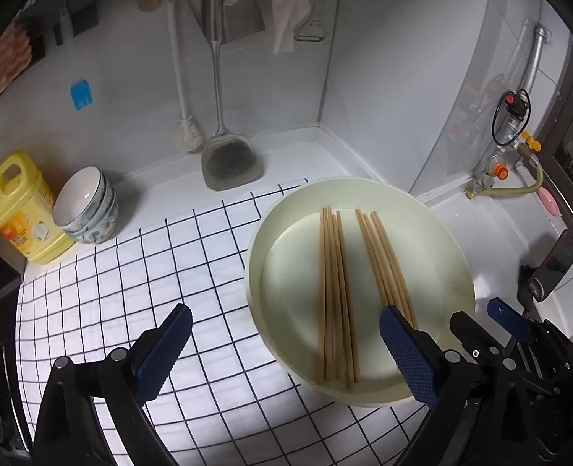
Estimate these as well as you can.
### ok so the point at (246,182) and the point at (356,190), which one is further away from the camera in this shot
point at (246,182)

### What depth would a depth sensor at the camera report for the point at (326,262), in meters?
0.296

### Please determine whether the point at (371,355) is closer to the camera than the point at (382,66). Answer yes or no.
yes

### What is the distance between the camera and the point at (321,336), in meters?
0.243

